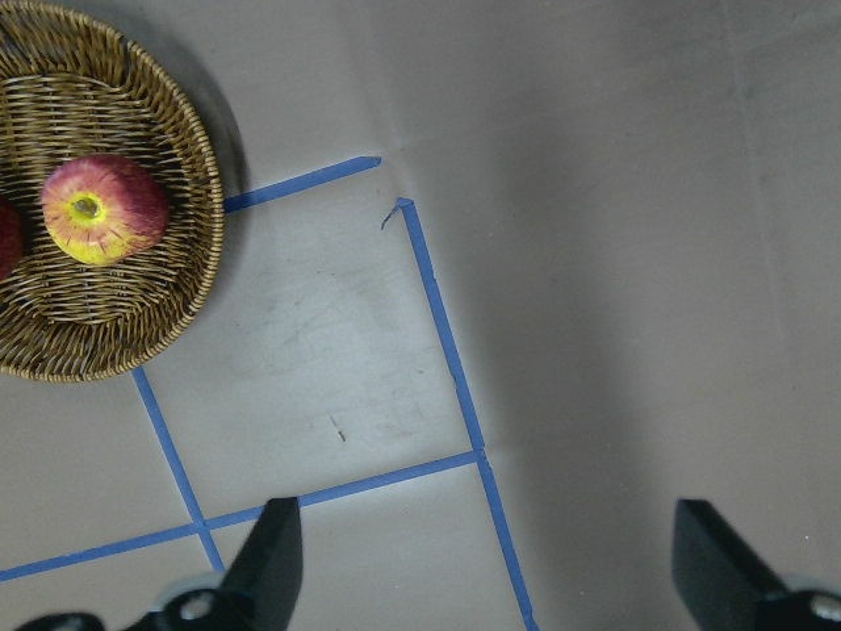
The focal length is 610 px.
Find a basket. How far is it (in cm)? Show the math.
Location: (83, 91)
Edge pixels: (111, 28), (111, 375)
Apparent span = 375 - 28 = 347 px
Physical span: about 22.6 cm
Depth = focal length * physical span / apparent span = 610 * 22.6 / 347 = 39.7 cm
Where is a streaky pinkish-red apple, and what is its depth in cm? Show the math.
Location: (107, 209)
Edge pixels: (82, 157), (125, 257)
Apparent span = sqrt((125 - 82)^2 + (257 - 157)^2) = 109 px
Physical span: about 6.4 cm
Depth = focal length * physical span / apparent span = 610 * 6.4 / 109 = 35.8 cm
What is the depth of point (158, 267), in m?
0.44
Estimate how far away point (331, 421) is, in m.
0.47
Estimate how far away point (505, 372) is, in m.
0.45
